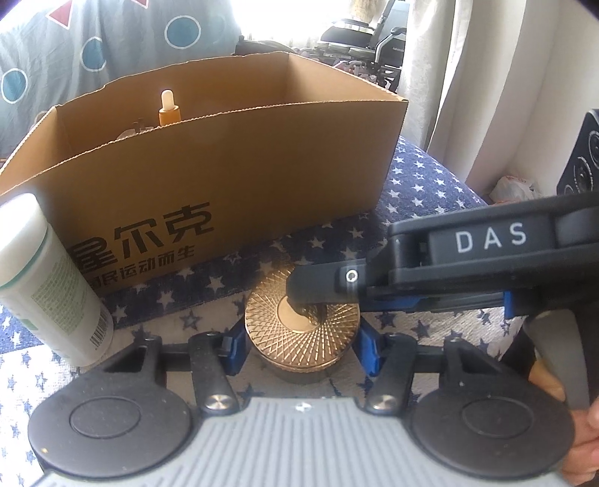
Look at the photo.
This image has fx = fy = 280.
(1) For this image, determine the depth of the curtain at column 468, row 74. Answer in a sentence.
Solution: Relative to the camera, the curtain at column 468, row 74 sits at a depth of 739 mm.
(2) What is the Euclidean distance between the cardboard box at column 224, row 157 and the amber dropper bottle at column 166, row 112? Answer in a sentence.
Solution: distance from the cardboard box at column 224, row 157 to the amber dropper bottle at column 166, row 112 is roughly 132 mm
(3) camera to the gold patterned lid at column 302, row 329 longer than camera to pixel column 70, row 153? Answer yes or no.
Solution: no
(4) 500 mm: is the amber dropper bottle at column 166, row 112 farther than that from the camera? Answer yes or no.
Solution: no
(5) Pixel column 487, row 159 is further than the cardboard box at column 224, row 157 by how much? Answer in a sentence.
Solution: The extra depth of pixel column 487, row 159 over the cardboard box at column 224, row 157 is 864 mm.
